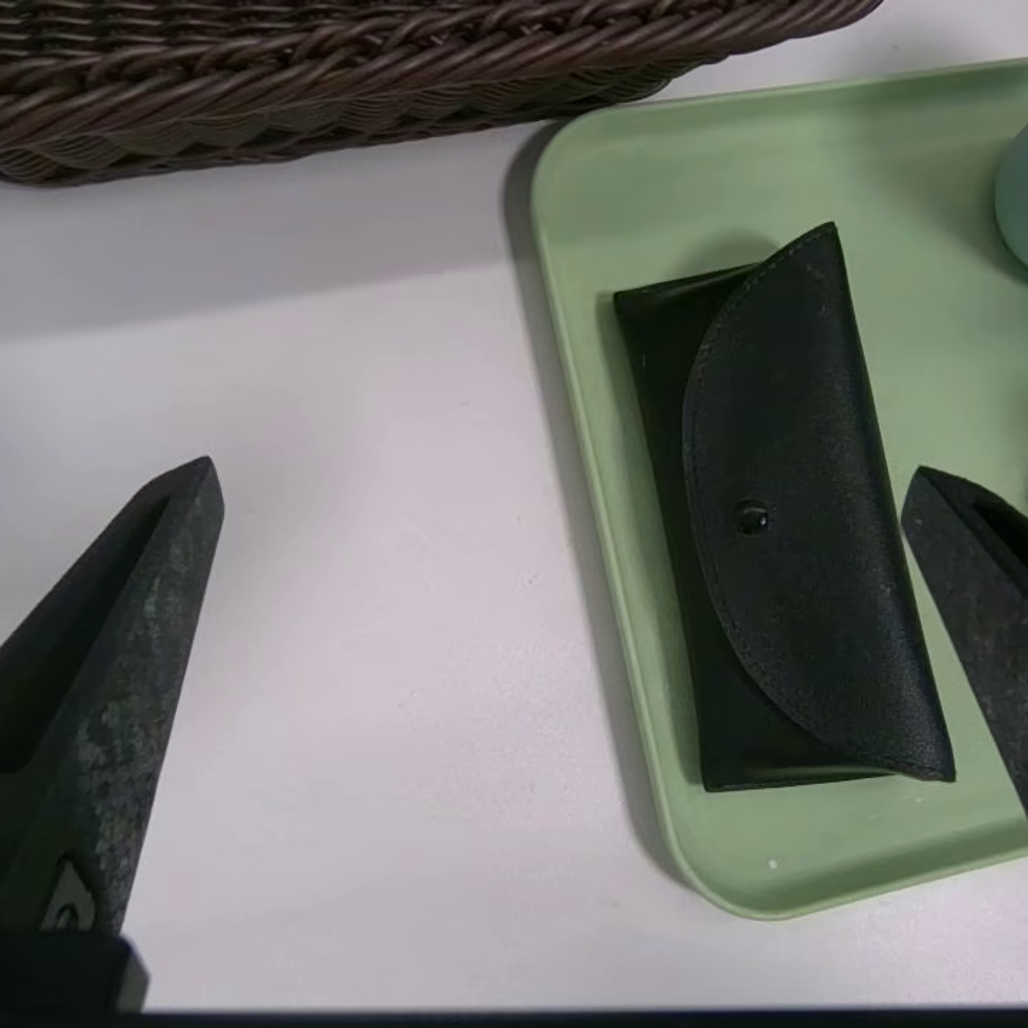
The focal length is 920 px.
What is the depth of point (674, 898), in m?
0.288
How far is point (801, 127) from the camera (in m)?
0.331
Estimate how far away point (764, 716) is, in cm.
27.2
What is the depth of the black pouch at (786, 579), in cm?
28.4
